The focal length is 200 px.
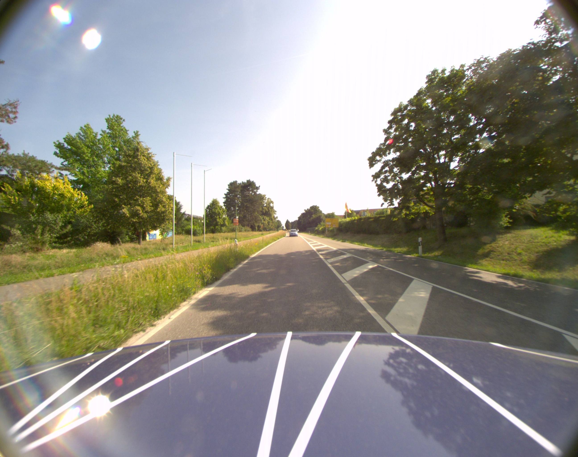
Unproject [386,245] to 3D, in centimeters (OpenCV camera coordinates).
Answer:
(877, 133, 1857)

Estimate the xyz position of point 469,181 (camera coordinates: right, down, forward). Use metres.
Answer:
(7.57, -2.06, 8.54)

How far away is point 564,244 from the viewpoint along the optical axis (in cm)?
848

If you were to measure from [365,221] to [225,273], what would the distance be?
73.4 feet

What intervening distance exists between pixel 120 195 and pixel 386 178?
1949cm

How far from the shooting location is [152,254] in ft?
42.1

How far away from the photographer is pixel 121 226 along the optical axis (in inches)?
590

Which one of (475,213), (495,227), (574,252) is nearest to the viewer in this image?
(574,252)

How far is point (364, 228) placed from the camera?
1053 inches

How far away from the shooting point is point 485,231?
11.4 meters

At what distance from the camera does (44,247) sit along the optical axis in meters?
11.1

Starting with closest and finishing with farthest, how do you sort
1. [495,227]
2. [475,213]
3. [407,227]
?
[495,227]
[475,213]
[407,227]

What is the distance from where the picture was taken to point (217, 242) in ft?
80.5

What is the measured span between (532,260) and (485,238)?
3929 mm

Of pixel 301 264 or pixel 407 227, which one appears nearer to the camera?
pixel 301 264

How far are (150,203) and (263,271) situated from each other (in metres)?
13.4

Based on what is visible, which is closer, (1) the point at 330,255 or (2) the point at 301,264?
(2) the point at 301,264

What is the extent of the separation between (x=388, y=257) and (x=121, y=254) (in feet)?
48.1

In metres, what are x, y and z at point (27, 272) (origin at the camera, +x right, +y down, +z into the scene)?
(-9.36, 1.48, 7.24)

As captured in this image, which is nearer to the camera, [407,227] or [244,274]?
[244,274]

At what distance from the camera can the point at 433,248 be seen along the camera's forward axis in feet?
42.5

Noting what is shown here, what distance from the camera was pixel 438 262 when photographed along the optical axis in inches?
388

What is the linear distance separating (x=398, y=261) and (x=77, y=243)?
2561 centimetres
